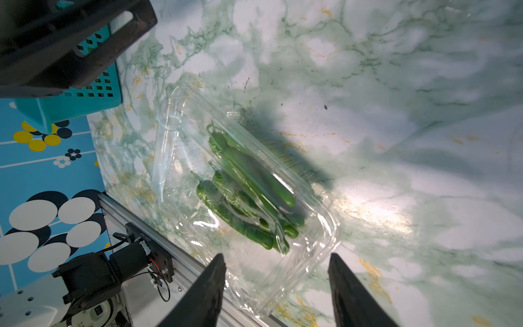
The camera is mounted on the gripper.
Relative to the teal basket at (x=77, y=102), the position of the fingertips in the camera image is lower.
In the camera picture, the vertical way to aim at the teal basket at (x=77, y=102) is up.
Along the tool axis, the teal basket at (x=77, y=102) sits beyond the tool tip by 222 mm.
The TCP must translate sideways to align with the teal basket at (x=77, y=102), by 299 mm left.
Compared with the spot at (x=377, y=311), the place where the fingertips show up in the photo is higher.
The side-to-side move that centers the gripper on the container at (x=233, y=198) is 35 mm left.
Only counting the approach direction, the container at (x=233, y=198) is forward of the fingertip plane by 76 mm.
